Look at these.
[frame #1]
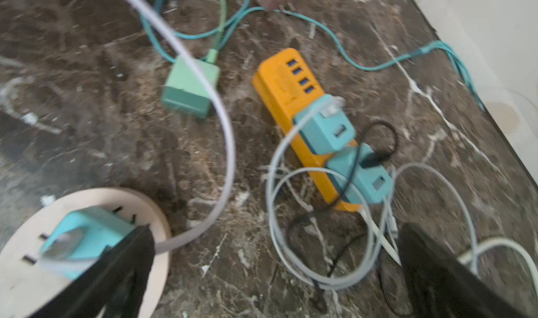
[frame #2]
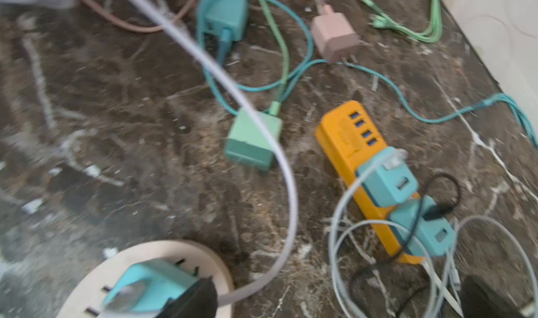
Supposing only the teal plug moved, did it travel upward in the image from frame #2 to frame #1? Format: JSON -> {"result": "yes"}
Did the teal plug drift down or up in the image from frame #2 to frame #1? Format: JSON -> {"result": "up"}
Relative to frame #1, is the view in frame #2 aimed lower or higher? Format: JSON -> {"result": "higher"}
